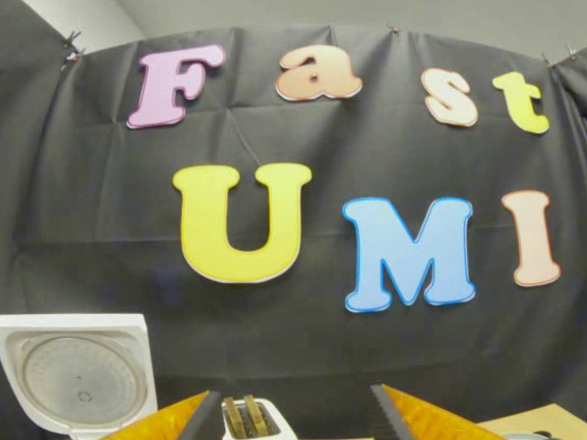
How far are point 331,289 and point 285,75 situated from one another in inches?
28.67

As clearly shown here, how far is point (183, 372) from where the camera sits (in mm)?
729

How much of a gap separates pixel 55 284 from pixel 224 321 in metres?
0.519

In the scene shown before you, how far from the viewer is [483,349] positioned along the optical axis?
28.71 inches

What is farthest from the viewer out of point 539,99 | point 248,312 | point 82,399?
point 539,99

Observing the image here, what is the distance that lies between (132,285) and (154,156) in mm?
409

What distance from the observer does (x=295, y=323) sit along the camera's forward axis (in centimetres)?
76.5

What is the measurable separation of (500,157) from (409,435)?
1022mm

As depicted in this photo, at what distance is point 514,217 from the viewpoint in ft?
2.643

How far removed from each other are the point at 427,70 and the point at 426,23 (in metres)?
1.736

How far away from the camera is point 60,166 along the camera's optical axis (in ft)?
2.739

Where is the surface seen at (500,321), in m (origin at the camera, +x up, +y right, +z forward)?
(-0.307, 0.576, 0.742)

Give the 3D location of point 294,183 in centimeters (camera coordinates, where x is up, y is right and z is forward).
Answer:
(10.9, 0.1, 85.3)

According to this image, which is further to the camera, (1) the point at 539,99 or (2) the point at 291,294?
(1) the point at 539,99

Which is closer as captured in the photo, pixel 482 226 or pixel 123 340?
pixel 123 340

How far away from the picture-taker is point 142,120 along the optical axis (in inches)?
35.36

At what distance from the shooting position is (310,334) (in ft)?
2.490

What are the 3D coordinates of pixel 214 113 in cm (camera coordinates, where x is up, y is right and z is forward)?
(35.8, -22.9, 90.1)

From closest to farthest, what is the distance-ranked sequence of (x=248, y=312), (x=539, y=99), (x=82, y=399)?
(x=82, y=399), (x=248, y=312), (x=539, y=99)

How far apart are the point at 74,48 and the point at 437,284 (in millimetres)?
1658

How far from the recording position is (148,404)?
0.444 metres

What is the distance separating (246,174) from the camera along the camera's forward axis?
0.865m

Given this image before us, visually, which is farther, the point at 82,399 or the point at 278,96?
the point at 278,96
